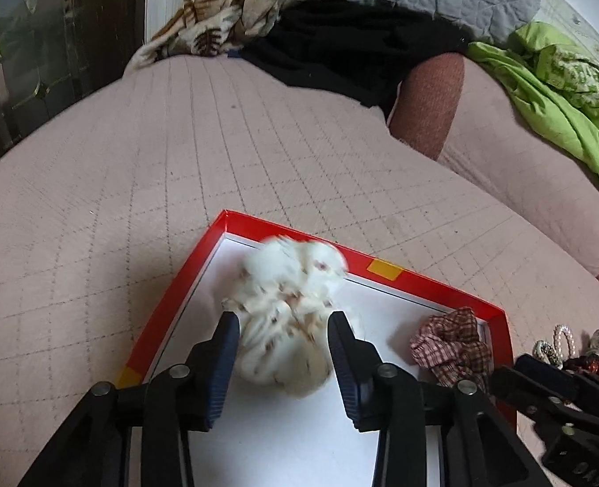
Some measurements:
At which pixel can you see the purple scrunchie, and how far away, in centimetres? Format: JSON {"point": null, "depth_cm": null}
Is a white cherry-print scrunchie visible? Format: JSON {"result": true}
Depth order question: does the red-rimmed tray located at (181, 298) come after point (188, 175) going away from the camera? Format: JSON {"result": false}
